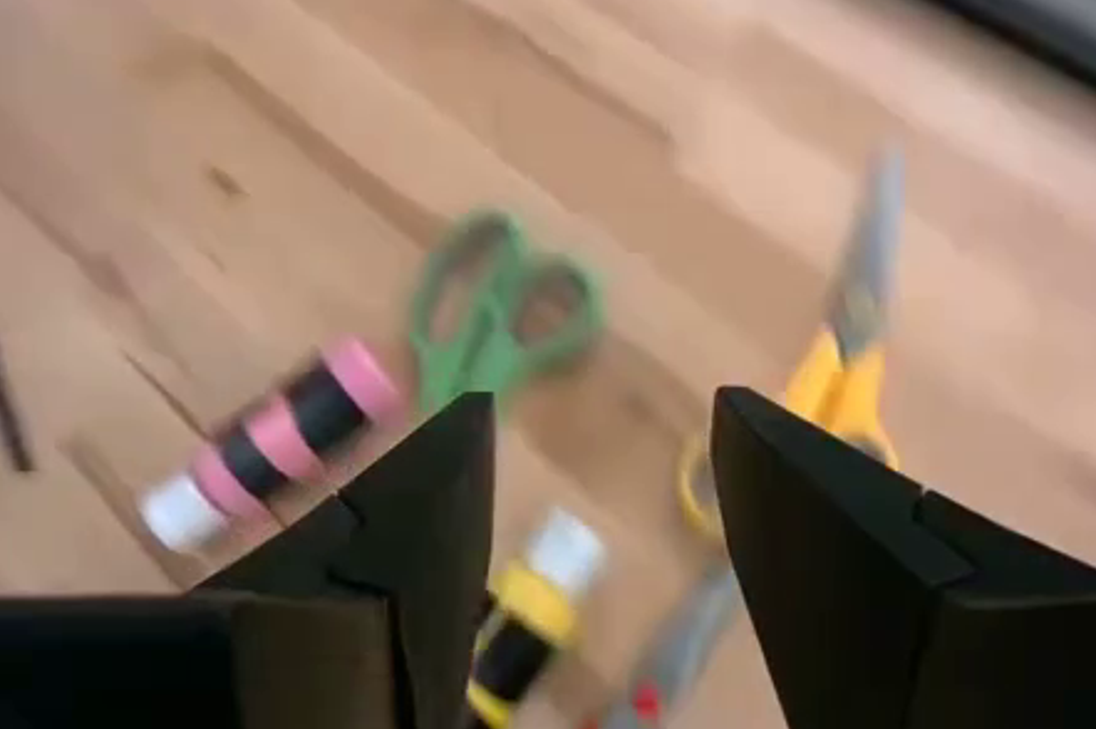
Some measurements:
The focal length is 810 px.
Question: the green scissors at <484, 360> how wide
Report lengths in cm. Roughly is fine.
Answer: The green scissors at <484, 360>: about 8 cm.

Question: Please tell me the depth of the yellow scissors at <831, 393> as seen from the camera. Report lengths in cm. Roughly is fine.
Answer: Estimated at 30 cm.

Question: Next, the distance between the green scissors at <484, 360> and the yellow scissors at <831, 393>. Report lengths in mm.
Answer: Just about 134 mm.

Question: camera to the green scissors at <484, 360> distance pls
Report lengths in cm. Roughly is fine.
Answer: 32 cm from the camera.

